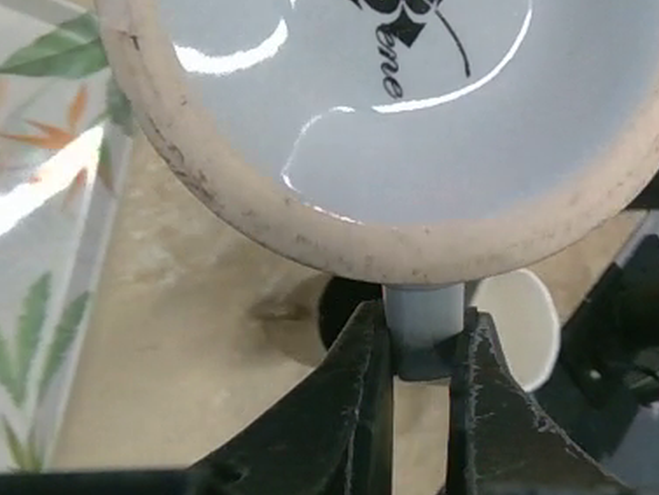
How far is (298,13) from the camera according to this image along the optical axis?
0.088 metres

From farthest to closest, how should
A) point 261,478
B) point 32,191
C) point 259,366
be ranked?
point 259,366 → point 32,191 → point 261,478

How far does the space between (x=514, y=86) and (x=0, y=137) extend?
1.361 feet

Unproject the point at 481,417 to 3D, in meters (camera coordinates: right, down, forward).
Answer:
(0.018, 0.020, 0.088)

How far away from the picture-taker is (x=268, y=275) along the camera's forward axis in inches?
20.70

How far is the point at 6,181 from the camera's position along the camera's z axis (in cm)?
44.6

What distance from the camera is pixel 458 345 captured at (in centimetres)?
11.8

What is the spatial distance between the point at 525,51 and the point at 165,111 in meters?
0.042

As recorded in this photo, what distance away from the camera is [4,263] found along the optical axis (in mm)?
441

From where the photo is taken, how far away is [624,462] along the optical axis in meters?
0.684

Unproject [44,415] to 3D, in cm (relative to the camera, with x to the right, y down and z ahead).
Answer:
(-14.9, 8.9, 44.2)

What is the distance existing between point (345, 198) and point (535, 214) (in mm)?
21

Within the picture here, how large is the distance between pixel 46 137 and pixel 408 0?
40.9 cm

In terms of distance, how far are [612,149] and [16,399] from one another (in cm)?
41.7

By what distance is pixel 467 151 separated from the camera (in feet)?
0.277

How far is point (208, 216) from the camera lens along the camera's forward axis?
509 mm

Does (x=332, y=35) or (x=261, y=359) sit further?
(x=261, y=359)

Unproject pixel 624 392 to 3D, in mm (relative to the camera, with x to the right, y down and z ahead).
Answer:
(283, 141, 693)

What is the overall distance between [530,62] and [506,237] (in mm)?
22

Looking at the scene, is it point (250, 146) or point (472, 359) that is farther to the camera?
point (472, 359)

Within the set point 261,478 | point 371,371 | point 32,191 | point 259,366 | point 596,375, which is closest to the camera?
point 261,478

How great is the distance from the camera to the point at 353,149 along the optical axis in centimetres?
8.6
